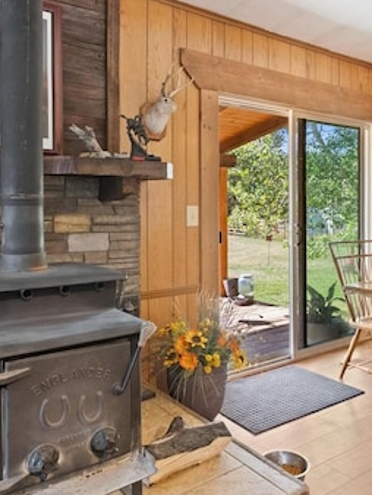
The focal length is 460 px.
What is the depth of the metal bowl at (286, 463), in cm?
214.6
